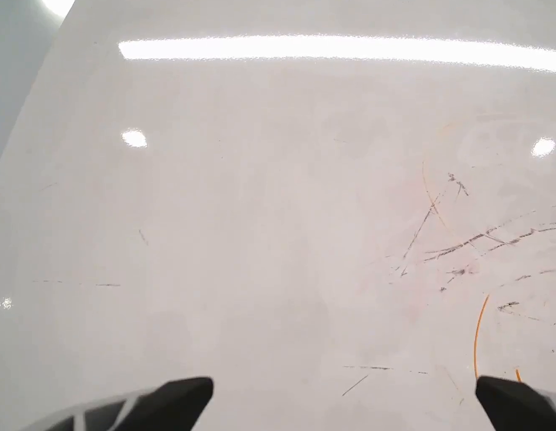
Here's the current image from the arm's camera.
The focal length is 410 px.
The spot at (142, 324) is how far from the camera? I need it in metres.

0.362

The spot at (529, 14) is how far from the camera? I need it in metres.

0.490

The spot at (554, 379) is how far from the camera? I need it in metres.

0.294

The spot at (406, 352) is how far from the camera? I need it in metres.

0.322

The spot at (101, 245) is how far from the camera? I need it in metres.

0.402

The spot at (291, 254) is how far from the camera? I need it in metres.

0.376

